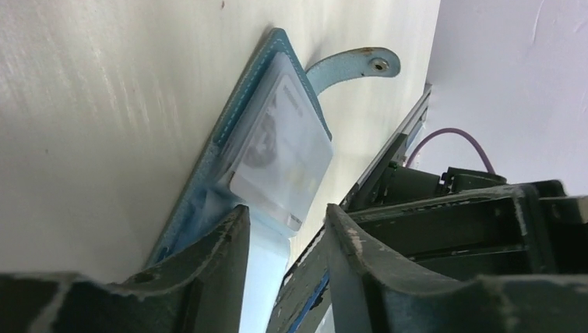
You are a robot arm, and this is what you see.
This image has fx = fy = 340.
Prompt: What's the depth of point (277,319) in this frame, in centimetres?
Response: 24.0 centimetres or so.

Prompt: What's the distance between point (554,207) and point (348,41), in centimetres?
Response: roughly 15.2 centimetres

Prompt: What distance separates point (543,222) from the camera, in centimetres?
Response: Its depth is about 14.0 centimetres.

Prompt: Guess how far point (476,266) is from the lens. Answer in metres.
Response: It's roughly 0.148 metres from the lens.

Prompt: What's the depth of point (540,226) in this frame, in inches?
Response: It's 5.5 inches away.

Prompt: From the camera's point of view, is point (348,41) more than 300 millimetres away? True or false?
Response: false

